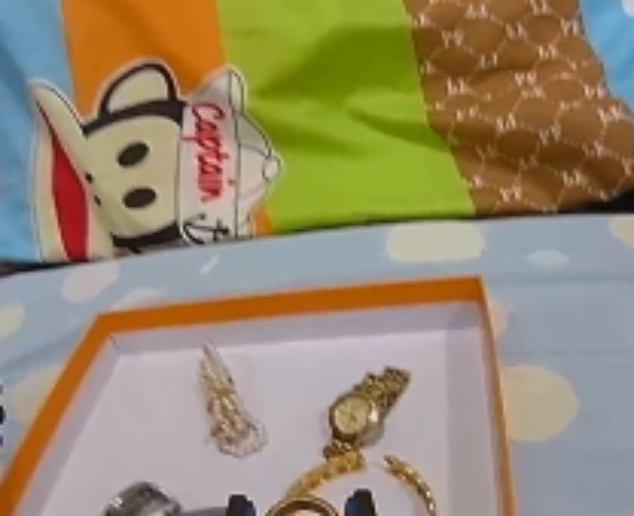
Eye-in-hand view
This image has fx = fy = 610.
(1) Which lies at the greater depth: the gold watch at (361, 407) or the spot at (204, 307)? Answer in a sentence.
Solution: Looking at the gold watch at (361, 407) and the spot at (204, 307), the one further back is the spot at (204, 307).
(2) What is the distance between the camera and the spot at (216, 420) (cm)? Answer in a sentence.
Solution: The distance from the camera to the spot at (216, 420) is 27.0 centimetres.
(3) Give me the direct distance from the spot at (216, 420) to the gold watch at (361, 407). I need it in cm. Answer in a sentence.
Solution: In the real scene, the spot at (216, 420) and the gold watch at (361, 407) are separated by 6.9 centimetres, point to point.
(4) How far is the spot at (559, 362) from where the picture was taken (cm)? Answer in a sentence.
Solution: The spot at (559, 362) is at a depth of 26.6 centimetres.
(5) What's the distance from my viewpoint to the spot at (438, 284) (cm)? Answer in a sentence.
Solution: The camera is separated from the spot at (438, 284) by 29.0 centimetres.
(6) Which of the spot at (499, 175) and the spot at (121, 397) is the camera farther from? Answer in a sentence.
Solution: In terms of distance to the camera, between the spot at (499, 175) and the spot at (121, 397) the larger belongs to the spot at (499, 175).
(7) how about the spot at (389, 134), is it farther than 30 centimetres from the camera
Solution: Yes.
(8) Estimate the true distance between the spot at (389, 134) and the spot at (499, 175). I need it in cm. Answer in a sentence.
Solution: A straight line from the spot at (389, 134) to the spot at (499, 175) would be 9.0 centimetres long.
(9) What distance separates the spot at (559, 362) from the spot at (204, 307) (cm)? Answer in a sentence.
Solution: Between the spot at (559, 362) and the spot at (204, 307), the distance is 18.0 centimetres.
